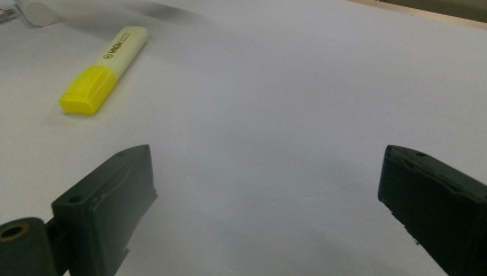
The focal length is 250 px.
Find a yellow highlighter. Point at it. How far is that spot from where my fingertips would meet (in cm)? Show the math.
Where the fingertips would meet: at (262, 152), depth ≈ 11.2 cm
Yellow highlighter: at (82, 100), depth ≈ 16.8 cm
Forward = object depth - fingertip depth = 16.8 - 11.2 = 5.6 cm
Right of the fingertips ≈ -11.8 cm
Down from the fingertips ≈ -3.2 cm
Distance = sqrt(forward^2 + right^2 + down^2) = sqrt(5.6^2 + (-11.8)^2 + (-3.2)^2) = 13.4 cm
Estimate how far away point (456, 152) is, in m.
0.162
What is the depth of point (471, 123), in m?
0.183
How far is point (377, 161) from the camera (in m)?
0.155
